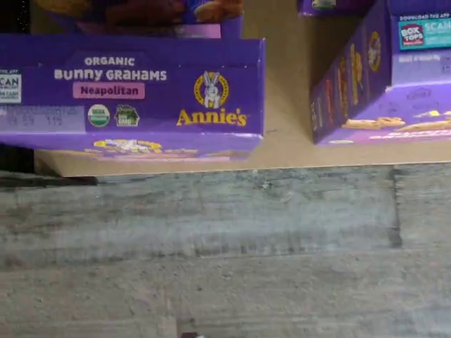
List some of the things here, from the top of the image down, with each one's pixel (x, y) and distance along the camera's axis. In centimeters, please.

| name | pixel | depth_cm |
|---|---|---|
| purple cracker box | [177, 18] | 29.8 |
| brown cardboard tray | [300, 51] | 39.6 |
| purple cracker box | [391, 82] | 19.2 |
| purple cracker box | [120, 98] | 18.8 |

